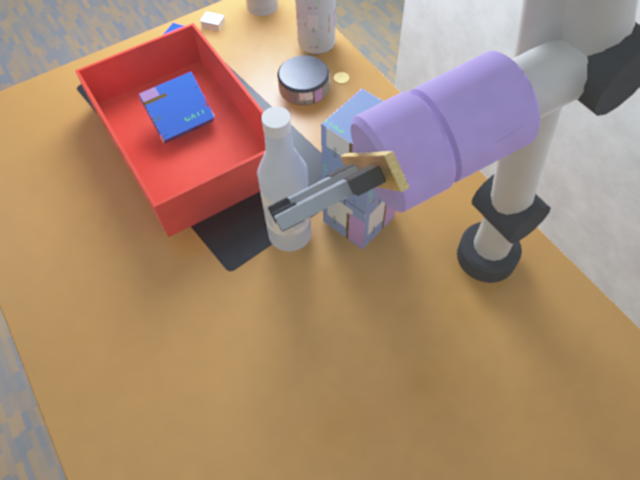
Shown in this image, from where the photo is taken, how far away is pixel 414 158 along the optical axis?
1.173 feet

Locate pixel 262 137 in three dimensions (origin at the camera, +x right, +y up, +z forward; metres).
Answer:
(-0.088, 0.157, 0.870)

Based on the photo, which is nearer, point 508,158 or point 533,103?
point 533,103

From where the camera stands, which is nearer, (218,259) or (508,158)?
(508,158)

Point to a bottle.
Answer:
(282, 177)

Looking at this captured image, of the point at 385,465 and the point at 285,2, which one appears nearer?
the point at 385,465

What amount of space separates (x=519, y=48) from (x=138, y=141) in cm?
63.1

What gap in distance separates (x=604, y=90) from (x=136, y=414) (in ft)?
1.92

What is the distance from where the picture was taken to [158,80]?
3.123 ft

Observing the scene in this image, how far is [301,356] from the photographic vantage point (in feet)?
2.31

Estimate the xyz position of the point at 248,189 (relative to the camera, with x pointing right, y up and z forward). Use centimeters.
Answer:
(-10.3, 7.2, 81.5)

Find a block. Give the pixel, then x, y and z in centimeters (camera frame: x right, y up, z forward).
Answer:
(212, 21), at (-19.1, 38.8, 100.8)

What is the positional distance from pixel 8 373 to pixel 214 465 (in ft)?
3.37

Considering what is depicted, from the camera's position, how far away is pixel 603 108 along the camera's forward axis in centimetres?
40.3

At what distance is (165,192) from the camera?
83.2 centimetres

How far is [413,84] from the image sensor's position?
1509 mm

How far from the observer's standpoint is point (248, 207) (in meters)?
0.82

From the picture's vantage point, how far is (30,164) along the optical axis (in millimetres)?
869

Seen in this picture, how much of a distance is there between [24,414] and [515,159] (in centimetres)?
132.0
